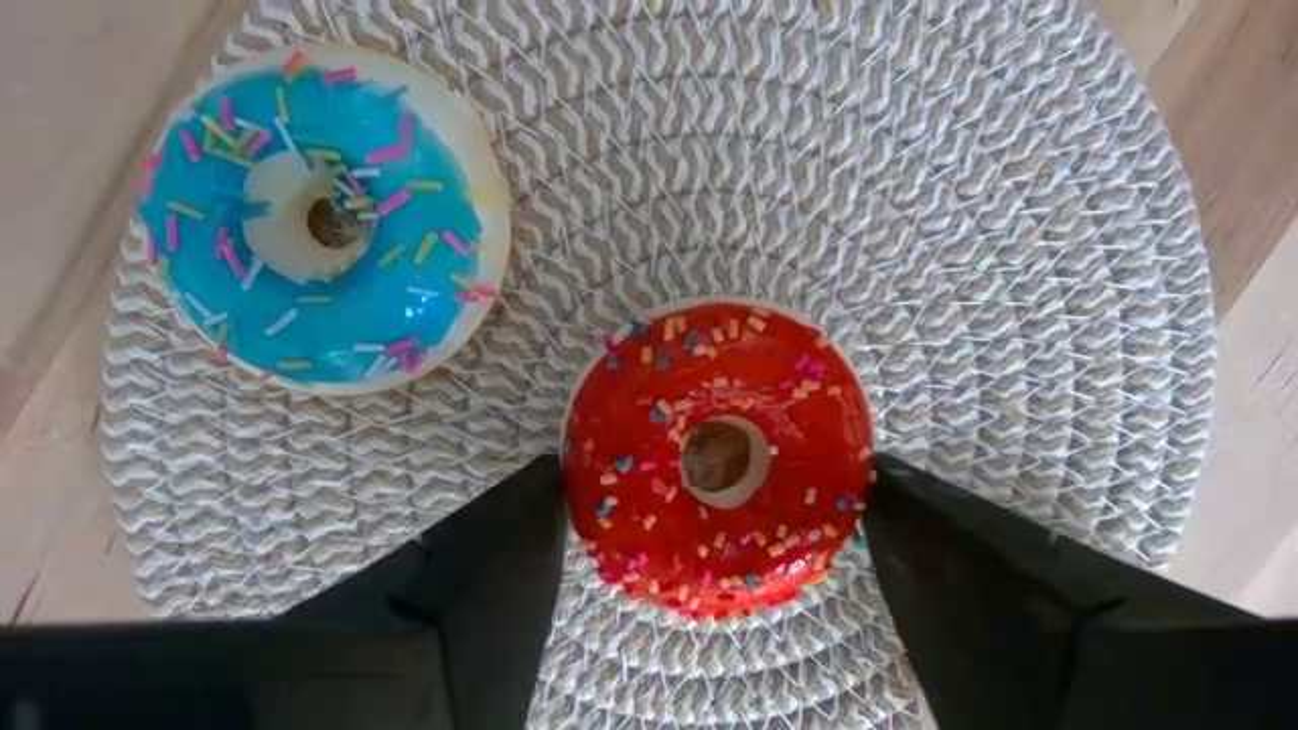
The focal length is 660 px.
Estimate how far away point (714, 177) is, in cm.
10.8
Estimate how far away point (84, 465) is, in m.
0.11
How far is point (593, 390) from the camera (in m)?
0.09
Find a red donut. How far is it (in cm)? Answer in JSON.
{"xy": [714, 457], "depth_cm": 10.1}
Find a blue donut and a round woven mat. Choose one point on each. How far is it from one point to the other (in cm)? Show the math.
Blue donut: pixel (321, 217), depth ≈ 9.2 cm
Round woven mat: pixel (974, 226), depth ≈ 11.5 cm
Difference across the image ≈ 10.2 cm
Depth difference = 11.5 - 9.2 = 2.3 cm
Distance = √(difference across the image² + depth difference²) = √(10.2² + 2.3²) = 10.5 cm
